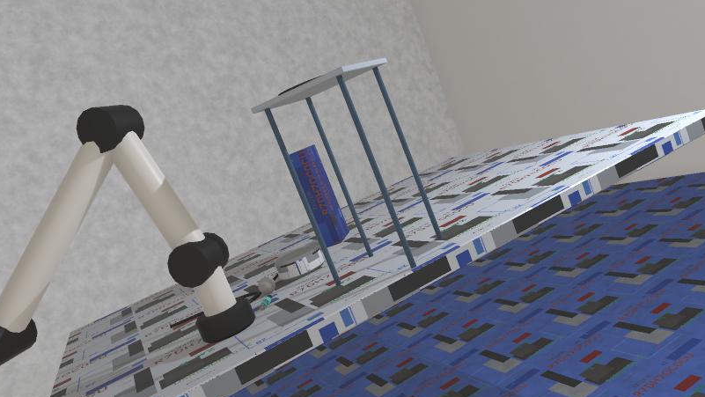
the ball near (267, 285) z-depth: 975mm
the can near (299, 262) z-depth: 1014mm
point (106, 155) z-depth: 811mm
